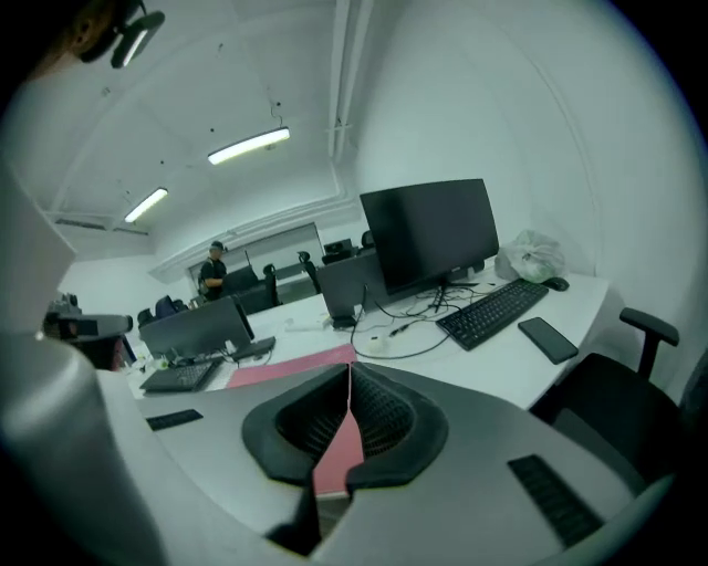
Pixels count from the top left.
I'd like the distance from the camera to the spot at pixel (379, 161).
(a) 195.4 centimeters
(b) 370.2 centimeters
(a) 195.4 centimeters
The spot at pixel (285, 144) nearer to the lens than the spot at pixel (408, 274)?
(a) No
(b) Yes
(a) No
Give me the depth of the spot at pixel (357, 294).
(a) 138.5 centimeters
(b) 68.7 centimeters
(b) 68.7 centimeters
What's the distance to the spot at pixel (471, 353) from the camera position?
(a) 33.3 centimeters
(b) 18.3 centimeters
(c) 10.0 centimeters
(d) 5.5 centimeters
(a) 33.3 centimeters
whats closer to the camera the spot at pixel (250, 251) or the spot at pixel (419, 323)
(a) the spot at pixel (250, 251)
(b) the spot at pixel (419, 323)
(b) the spot at pixel (419, 323)
how far the spot at pixel (285, 144) from the spot at pixel (357, 294)
(a) 543.3 centimeters
(b) 348.4 centimeters
(b) 348.4 centimeters
